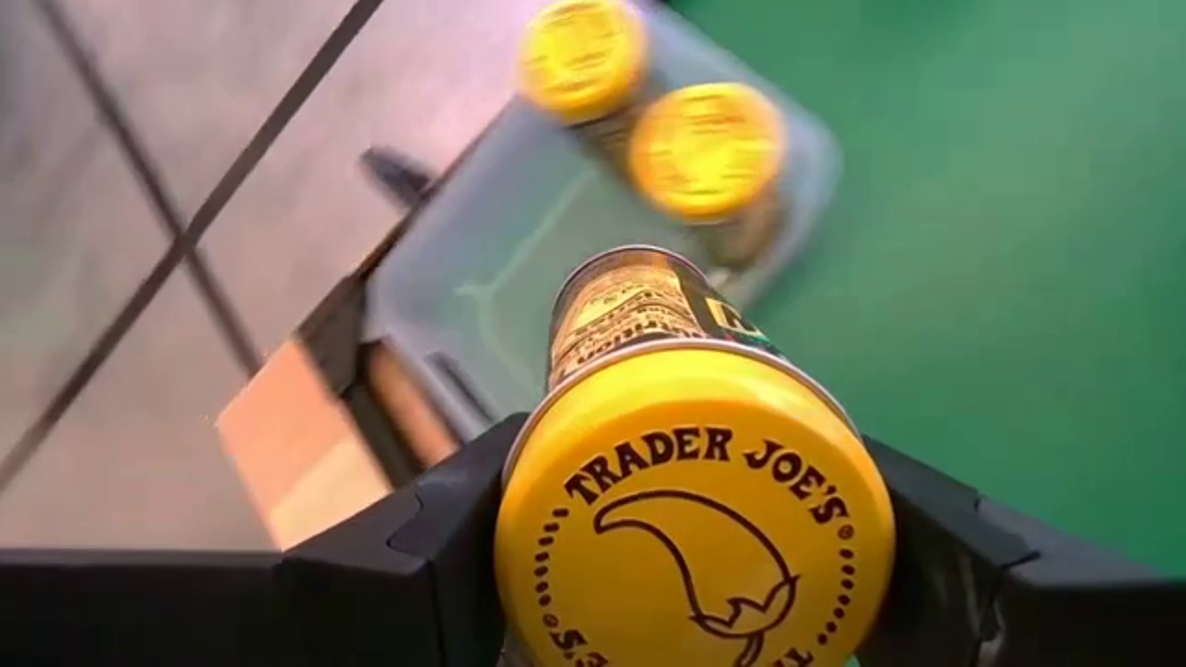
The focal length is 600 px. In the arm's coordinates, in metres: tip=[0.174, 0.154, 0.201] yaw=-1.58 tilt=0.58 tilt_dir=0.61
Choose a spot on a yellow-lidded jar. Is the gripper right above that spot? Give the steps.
Yellow-lidded jar: pixel (710, 139)
Spot straight below the gripper: (653, 444)
Gap right in the picture ≈ -0.006 m, ignoring height (the point only appears right of the landing spot because of the viewpoint)
Gap up in the picture ≈ 0.101 m
Picture right, in the arm's axes = (cos(yaw), sin(yaw)) = (cos(-1.58), sin(-1.58)) = (-0.009, -1.000)
Picture up, in the arm's axes = (-sin(yaw), cos(yaw)) = (1.000, -0.009)
Move = gap right × picture right + gap up × picture up = -0.006 × (-0.009, -1.000) + 0.101 × (1.000, -0.009) = (0.101, 0.005) m
Target = tip + move = (0.174, 0.154) + (0.101, 0.005) = (0.275, 0.159) m
Distance to move = √(0.101² + 0.005²) = 0.101 m
Lined up (within 0.02 m)? 0.101 ≥ 0.02, so no
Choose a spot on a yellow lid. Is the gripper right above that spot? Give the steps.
Yellow lid: pixel (693, 536)
Spot straight below the gripper: (653, 444)
Gap right in the picture ≈ 0.015 m
Gap up in the picture ≈ -0.009 m
Picture right, in the arm's axes = (cos(yaw), sin(yaw)) = (cos(-1.58), sin(-1.58)) = (-0.009, -1.000)
Picture up, in the arm's axes = (-sin(yaw), cos(yaw)) = (1.000, -0.009)
Move = gap right × picture right + gap up × picture up = 0.015 × (-0.009, -1.000) + (-0.009) × (1.000, -0.009) = (-0.009, -0.015) m
Target = tip + move = (0.174, 0.154) + (-0.009, -0.015) = (0.165, 0.139) m
Distance to move = √((-0.009)² + (-0.015)²) = 0.017 m
Lined up (within 0.02 m)? 0.017 < 0.02, so yes
